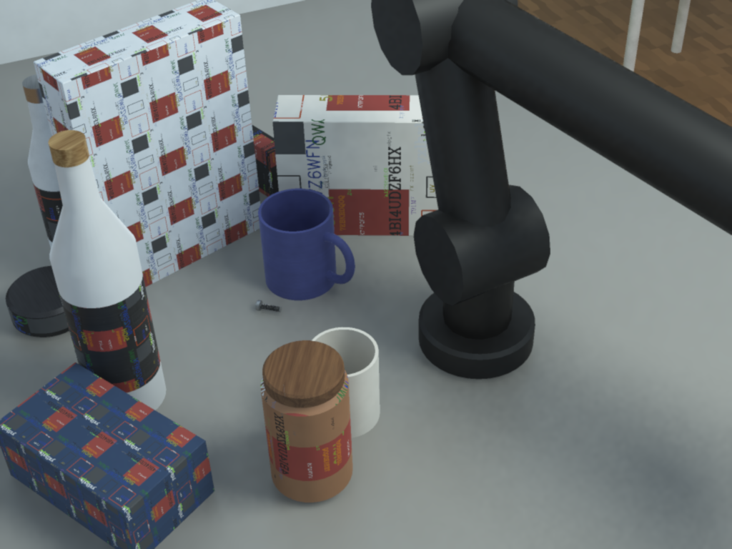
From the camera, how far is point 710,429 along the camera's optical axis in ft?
3.370

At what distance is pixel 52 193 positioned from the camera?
1154 millimetres

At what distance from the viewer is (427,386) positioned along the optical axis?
1080 millimetres

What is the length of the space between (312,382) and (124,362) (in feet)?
0.690

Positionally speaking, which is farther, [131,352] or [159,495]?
[131,352]

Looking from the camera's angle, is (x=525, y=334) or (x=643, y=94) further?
(x=525, y=334)

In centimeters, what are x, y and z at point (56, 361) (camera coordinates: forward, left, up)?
(112.0, 32.0, -9.0)

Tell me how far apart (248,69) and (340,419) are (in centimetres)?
79.3

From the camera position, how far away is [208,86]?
1.126 m

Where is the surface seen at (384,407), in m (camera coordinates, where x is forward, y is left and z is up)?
(1.059, -0.018, -0.130)

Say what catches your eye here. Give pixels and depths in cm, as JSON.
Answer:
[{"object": "box", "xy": [357, 159], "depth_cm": 119.9}]

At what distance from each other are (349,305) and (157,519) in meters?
0.345

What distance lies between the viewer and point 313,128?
1175 mm

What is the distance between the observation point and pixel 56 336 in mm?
1149

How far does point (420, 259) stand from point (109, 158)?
1.077 feet

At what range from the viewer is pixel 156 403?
1061mm

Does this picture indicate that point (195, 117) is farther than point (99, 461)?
Yes

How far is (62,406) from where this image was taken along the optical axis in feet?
3.196
